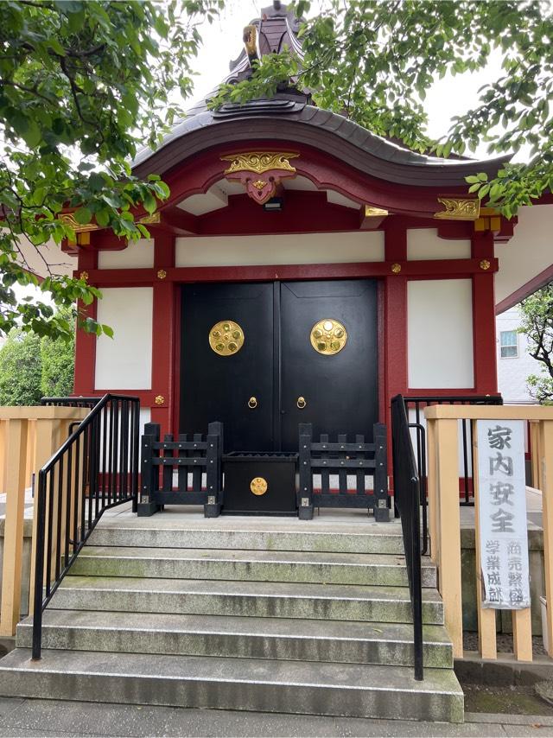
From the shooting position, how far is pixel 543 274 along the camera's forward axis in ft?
27.9

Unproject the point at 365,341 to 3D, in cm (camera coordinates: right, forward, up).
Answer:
(105, 617, 32)

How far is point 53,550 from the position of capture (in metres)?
4.05

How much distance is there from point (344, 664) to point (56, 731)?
5.34ft

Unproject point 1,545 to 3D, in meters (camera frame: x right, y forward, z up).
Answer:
(-2.21, 4.23, -1.42)

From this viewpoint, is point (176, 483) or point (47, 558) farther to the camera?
point (176, 483)

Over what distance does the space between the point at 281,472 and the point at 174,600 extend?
4.71 feet

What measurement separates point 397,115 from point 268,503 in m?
4.40

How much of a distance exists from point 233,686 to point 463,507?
2.87 meters

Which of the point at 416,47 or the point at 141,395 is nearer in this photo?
the point at 416,47

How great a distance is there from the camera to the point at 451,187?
4996mm

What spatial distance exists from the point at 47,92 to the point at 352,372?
4.20m

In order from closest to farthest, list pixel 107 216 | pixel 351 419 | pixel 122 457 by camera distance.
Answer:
pixel 107 216 < pixel 122 457 < pixel 351 419

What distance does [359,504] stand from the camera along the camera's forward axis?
443 centimetres

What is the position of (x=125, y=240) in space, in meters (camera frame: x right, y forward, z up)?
(-1.81, 6.32, 1.54)

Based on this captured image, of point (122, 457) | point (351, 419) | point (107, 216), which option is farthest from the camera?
point (351, 419)

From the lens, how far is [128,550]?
4082mm

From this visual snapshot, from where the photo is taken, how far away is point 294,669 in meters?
3.11

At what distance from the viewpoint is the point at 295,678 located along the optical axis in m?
3.00

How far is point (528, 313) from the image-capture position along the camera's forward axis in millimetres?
14031

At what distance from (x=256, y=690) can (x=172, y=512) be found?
2141mm

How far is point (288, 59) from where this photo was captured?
552cm

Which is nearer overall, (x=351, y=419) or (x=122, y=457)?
(x=122, y=457)
